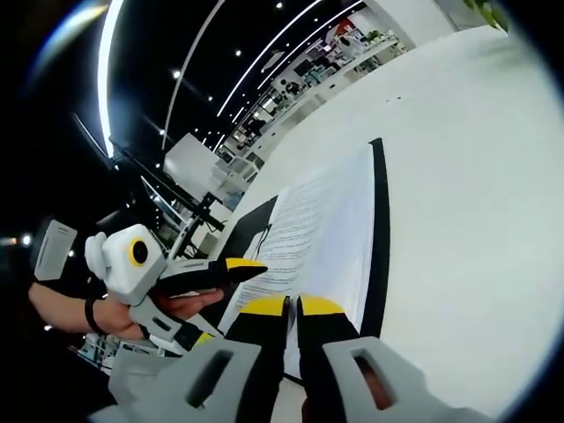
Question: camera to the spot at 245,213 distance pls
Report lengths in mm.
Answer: 588 millimeters

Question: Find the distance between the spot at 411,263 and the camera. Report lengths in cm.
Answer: 11.4 centimeters

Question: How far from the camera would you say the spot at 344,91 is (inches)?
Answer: 28.7 inches

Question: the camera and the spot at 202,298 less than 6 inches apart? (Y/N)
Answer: N

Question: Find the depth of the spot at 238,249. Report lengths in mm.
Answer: 422 millimeters

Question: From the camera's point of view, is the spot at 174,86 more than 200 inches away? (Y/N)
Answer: N

